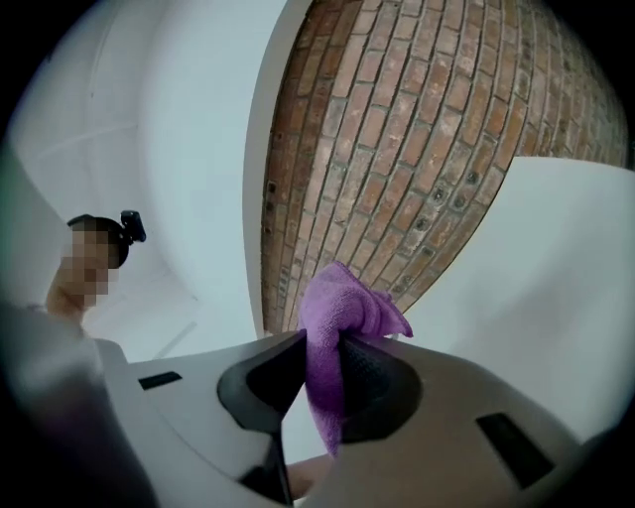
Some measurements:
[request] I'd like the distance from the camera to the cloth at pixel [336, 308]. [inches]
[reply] 3.7 inches
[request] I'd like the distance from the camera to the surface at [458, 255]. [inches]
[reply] 14.2 inches
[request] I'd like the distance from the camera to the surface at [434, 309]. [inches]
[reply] 15.2 inches
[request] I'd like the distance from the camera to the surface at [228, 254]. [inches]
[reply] 23.5 inches
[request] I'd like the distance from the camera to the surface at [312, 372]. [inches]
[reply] 3.6 inches
